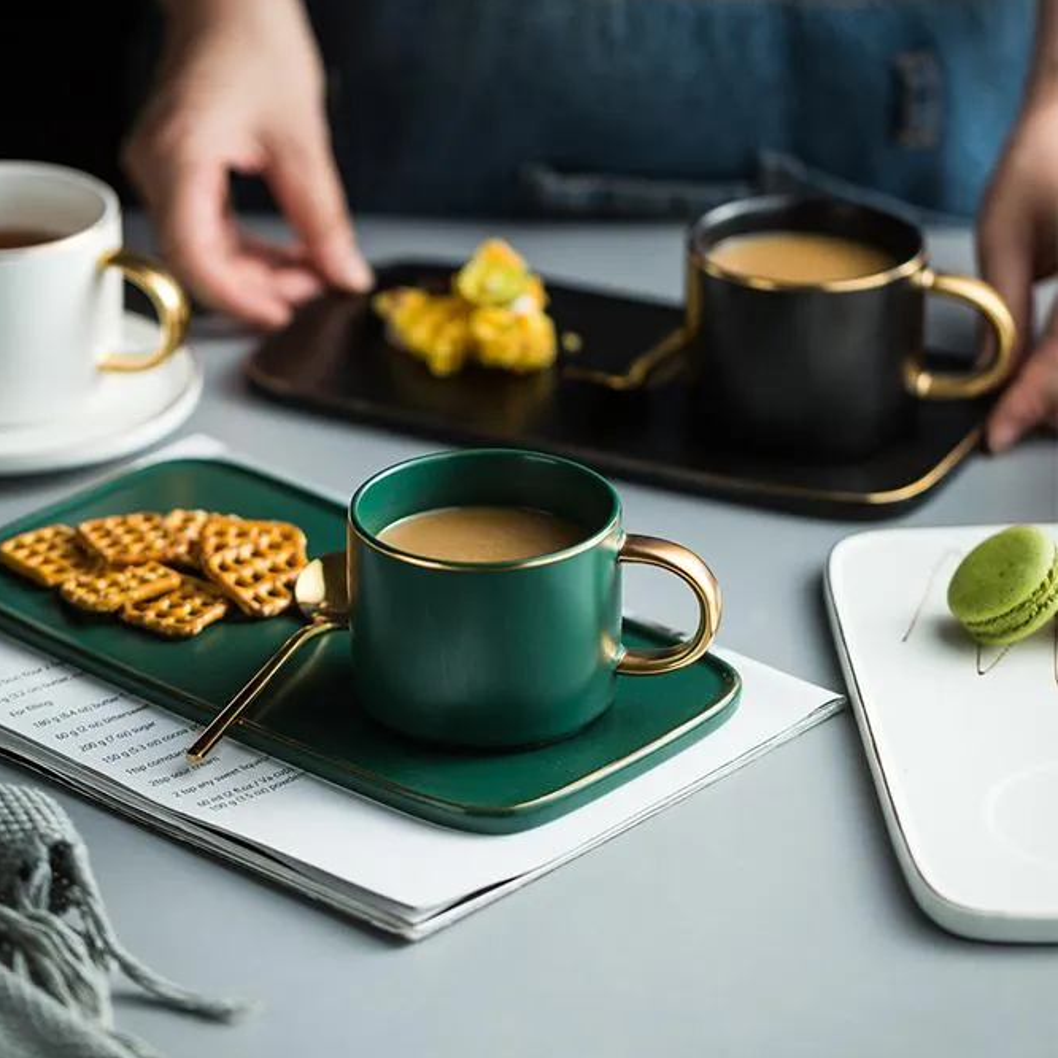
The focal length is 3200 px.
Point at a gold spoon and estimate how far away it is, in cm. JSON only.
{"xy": [318, 620], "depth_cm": 96.2}
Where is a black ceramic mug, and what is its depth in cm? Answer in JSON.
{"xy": [820, 328], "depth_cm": 110.8}
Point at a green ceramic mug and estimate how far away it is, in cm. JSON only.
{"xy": [494, 609], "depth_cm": 90.6}
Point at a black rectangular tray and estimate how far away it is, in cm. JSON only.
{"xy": [590, 413], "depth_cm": 116.2}
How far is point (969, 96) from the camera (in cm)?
138.6
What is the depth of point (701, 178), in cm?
138.3
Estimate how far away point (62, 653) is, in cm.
98.0
